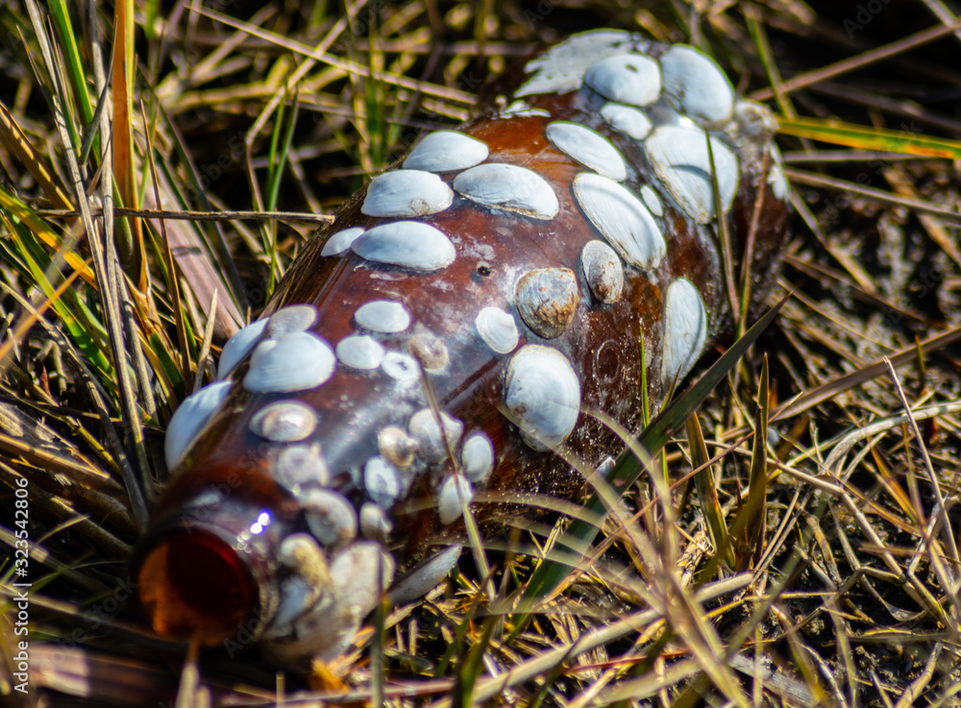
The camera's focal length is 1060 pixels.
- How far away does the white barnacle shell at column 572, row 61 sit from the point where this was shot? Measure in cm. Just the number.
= 23
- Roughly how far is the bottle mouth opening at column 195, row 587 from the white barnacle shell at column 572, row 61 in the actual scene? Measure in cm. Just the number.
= 14
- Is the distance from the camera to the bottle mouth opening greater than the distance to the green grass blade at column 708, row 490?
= no
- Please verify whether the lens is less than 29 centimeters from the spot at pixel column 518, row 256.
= yes
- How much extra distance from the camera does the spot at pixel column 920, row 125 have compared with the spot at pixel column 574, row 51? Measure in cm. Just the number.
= 8
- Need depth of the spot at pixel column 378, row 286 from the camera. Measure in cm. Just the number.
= 18
